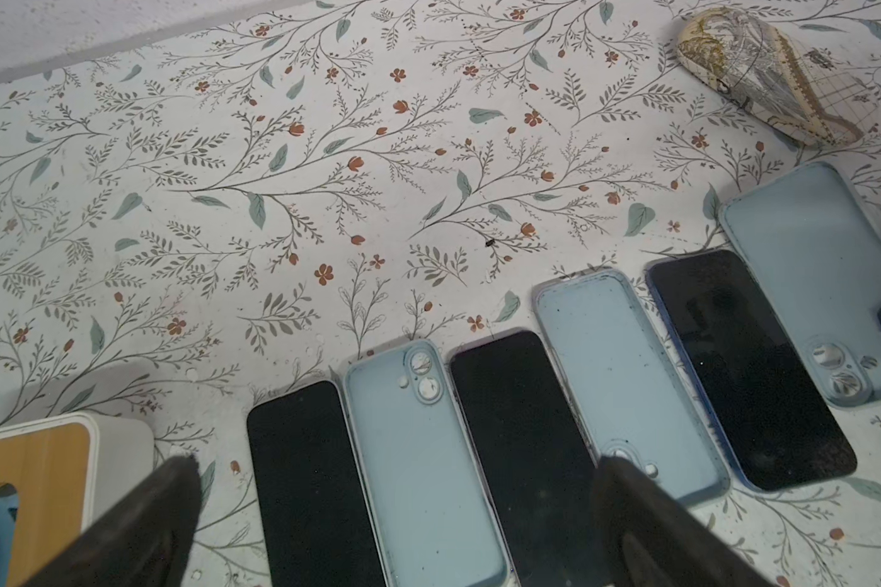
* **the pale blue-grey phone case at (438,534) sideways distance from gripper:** 2 cm to the right
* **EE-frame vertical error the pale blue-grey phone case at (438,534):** 19 cm down
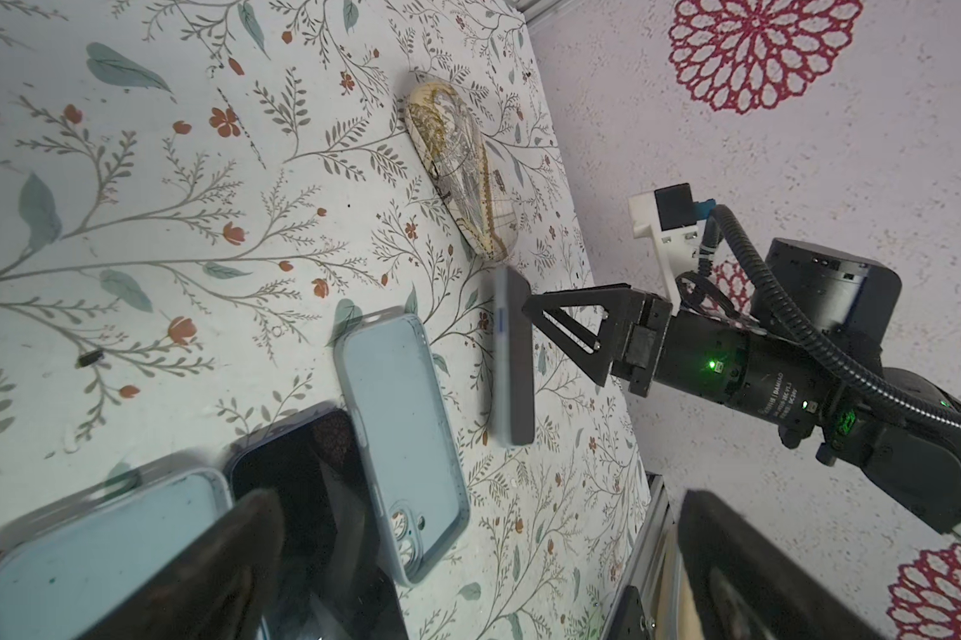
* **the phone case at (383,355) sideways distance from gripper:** 7 cm to the left
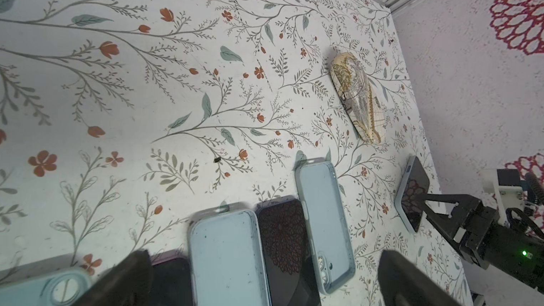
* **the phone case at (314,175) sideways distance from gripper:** 6 cm to the right
